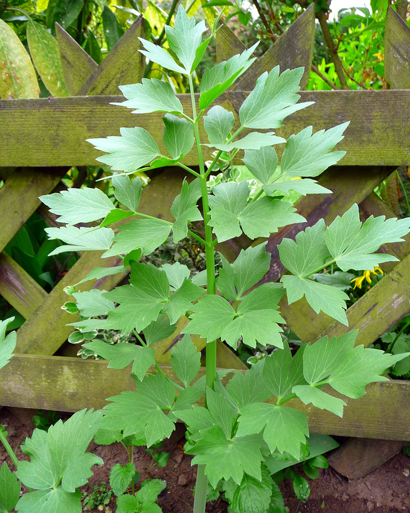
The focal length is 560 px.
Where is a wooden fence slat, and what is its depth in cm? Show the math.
Pixel: (52, 312)
Edges: (24, 351), (111, 257)
Size in the image = sqrt((111 - 24)^2 + (351 - 257)^2) = 128 px
Actual size ≈ 19.8 cm
Depth = focal length * actual size / size in the image = 560 * 19.8 / 128 = 86.6 cm
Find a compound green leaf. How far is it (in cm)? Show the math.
Pixel: (58, 462)
Edges: (34, 510), (89, 410)
Size in the image = sqrt((89 - 34)^2 + (510 - 410)^2) = 114 px
Actual size ≈ 12.2 cm
Depth = focal length * actual size / size in the image = 560 * 12.2 / 114 = 59.9 cm
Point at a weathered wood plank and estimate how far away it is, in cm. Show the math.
Pixel: (327, 205)
Edges: (261, 281), (385, 167)
Size in the image = sqrt((385 - 261)^2 + (281 - 167)^2) = 168 px
Actual size ≈ 23.3 cm
Depth = focal length * actual size / size in the image = 560 * 23.3 / 168 = 77.7 cm
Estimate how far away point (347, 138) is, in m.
0.73
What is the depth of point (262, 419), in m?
0.52
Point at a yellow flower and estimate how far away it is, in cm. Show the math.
Pixel: (366, 277)
Edges: (353, 287), (381, 269)
Size in the image = sqrt((381 - 353)^2 + (287 - 269)^2) = 33 px
Actual size ≈ 5.4 cm
Depth = focal length * actual size / size in the image = 560 * 5.4 / 33 = 91.6 cm
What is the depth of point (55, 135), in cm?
78.2
